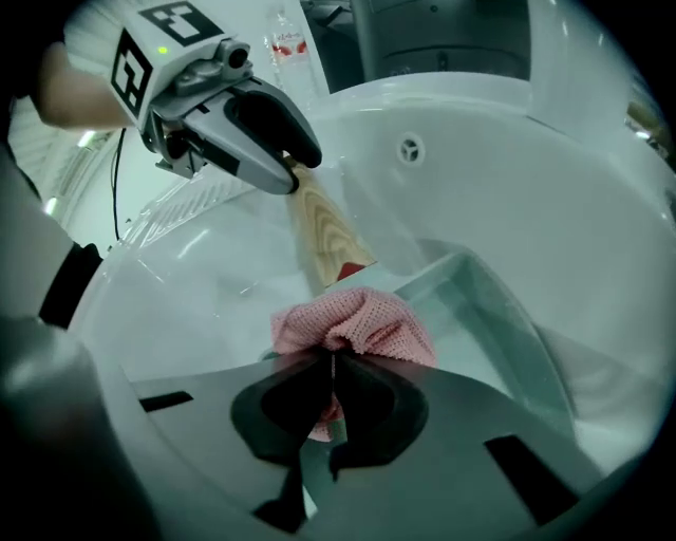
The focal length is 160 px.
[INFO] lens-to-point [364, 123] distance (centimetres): 11.8
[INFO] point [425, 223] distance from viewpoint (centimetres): 12.1
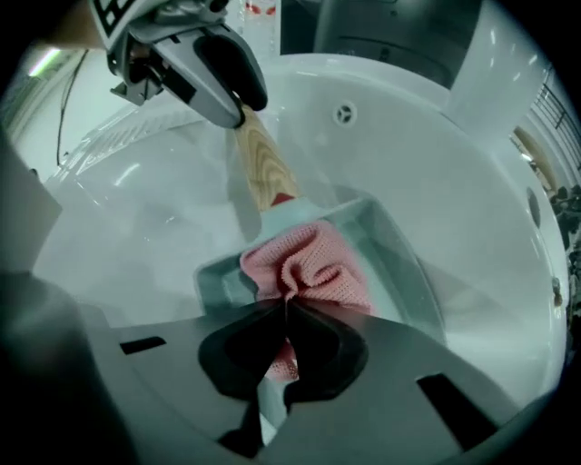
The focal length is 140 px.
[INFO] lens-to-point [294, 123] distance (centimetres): 15.6
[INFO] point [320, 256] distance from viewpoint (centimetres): 10.1
